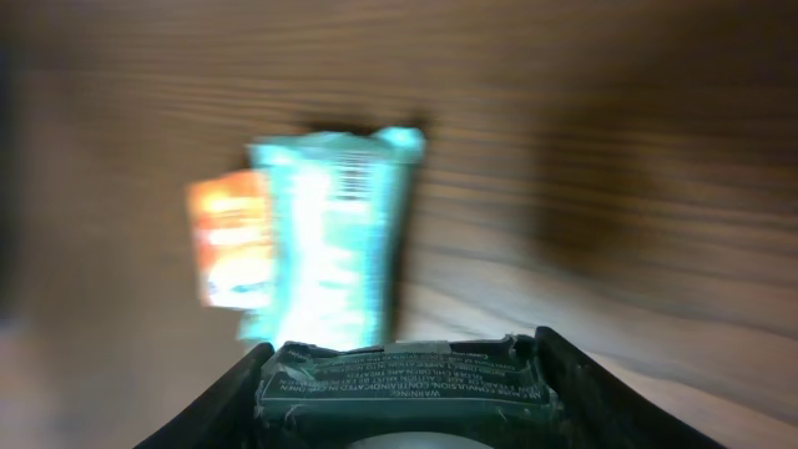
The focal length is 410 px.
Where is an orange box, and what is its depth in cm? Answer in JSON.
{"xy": [228, 200], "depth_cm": 21.3}
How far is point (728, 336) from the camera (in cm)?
14.3
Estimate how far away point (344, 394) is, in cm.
7.0
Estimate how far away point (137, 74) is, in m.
0.287
